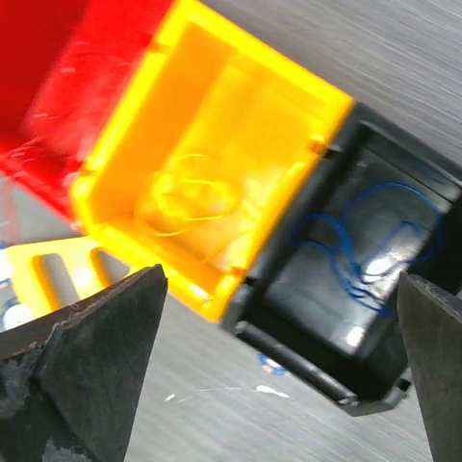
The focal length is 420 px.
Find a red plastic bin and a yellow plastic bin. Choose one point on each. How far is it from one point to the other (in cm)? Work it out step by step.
Red plastic bin: pixel (42, 57), depth ≈ 32.3 cm
Yellow plastic bin: pixel (226, 119), depth ≈ 32.5 cm
Difference across the image ≈ 15.2 cm
Depth difference = 32.5 - 32.3 = 0.2 cm
Total distance = sqrt(difference across the image^2 + depth difference^2) = sqrt(15.2^2 + 0.2^2) = 15.2 cm
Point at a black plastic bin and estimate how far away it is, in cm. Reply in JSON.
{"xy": [295, 315], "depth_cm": 33.1}
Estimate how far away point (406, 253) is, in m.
0.32
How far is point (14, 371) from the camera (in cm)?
6.9
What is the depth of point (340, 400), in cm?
29.8
